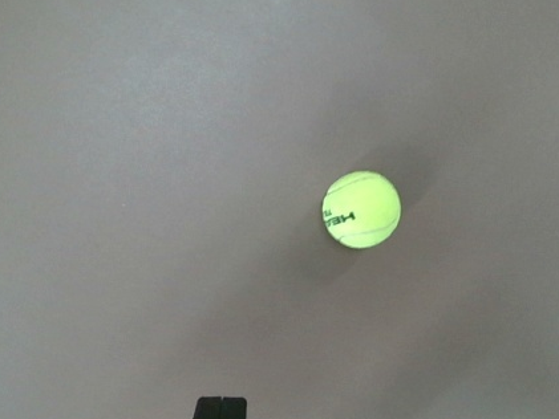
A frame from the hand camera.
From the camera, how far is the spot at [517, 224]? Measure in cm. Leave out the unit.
49.3
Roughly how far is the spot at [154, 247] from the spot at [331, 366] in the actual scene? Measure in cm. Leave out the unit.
20.7
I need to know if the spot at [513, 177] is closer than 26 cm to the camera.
No
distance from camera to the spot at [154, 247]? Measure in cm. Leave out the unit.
47.1
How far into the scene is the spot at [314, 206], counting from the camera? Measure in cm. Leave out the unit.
47.6
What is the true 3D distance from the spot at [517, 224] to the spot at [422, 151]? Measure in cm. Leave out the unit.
11.6
